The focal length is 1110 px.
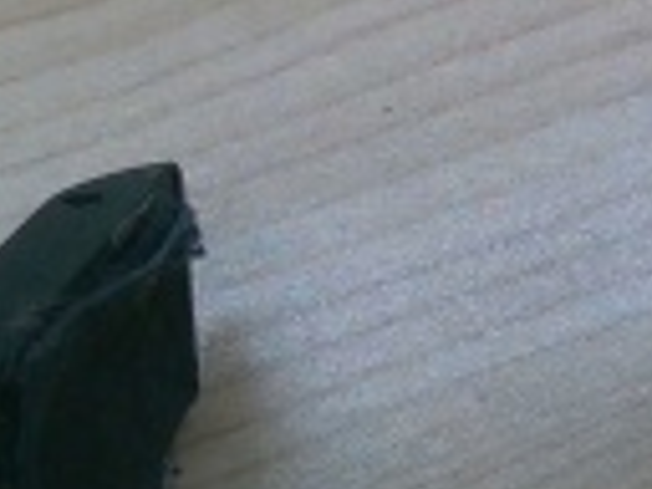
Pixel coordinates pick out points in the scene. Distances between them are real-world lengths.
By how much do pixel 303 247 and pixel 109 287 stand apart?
4.3 centimetres

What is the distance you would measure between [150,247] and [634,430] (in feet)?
0.17

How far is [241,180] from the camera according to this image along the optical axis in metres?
0.12

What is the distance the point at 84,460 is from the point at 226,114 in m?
0.06

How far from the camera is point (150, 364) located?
0.281ft

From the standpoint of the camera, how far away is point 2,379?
67 mm

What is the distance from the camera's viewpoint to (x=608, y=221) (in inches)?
4.68

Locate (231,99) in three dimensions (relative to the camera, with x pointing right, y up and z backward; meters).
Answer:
(-0.010, 0.017, -0.128)

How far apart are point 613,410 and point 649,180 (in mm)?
27

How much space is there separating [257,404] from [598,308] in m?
0.04

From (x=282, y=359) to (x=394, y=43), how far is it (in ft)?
0.13

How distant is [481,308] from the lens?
116 millimetres

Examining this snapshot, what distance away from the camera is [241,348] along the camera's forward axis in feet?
0.38

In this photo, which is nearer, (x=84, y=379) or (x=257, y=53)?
(x=84, y=379)

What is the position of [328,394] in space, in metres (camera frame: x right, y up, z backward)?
(0.001, -0.015, -0.114)

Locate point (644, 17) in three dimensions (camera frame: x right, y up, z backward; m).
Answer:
(0.038, 0.027, -0.129)

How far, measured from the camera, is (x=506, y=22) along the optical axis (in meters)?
0.13

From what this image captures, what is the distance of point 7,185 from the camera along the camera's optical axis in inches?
4.95

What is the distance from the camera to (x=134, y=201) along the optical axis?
0.09 metres
